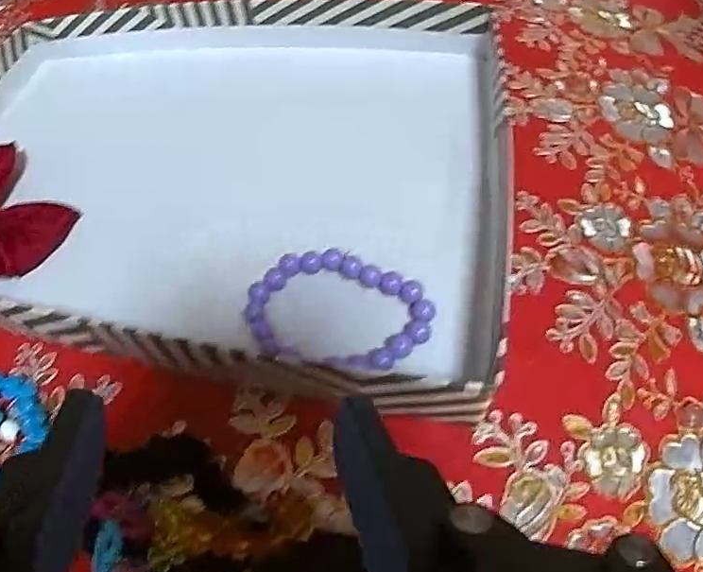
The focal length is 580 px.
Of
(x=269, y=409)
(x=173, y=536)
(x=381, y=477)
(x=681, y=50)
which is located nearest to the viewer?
(x=381, y=477)

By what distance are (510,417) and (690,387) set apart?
81mm

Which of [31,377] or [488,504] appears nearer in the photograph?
[488,504]

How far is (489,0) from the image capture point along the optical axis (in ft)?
1.209

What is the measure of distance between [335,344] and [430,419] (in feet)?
0.159

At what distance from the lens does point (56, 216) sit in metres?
0.263

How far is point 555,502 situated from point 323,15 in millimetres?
284

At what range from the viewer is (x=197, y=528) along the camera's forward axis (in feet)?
0.569

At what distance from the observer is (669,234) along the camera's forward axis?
0.248 metres

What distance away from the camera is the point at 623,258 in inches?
9.58

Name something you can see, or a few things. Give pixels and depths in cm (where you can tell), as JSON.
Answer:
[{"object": "striped tray", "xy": [13, 292]}, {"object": "purple bead bracelet", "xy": [339, 311]}, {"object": "red floral tablecloth", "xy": [665, 198], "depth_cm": 26.1}]

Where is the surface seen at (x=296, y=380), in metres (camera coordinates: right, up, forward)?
(-0.018, -0.032, 0.196)

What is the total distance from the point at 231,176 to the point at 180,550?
0.182 metres

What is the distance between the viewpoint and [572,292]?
0.236m

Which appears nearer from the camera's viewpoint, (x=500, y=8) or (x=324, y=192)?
(x=324, y=192)

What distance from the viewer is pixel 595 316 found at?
0.229m

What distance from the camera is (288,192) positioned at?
10.77 inches

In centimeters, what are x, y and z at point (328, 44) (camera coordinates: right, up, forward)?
(-0.9, 14.7, 33.5)
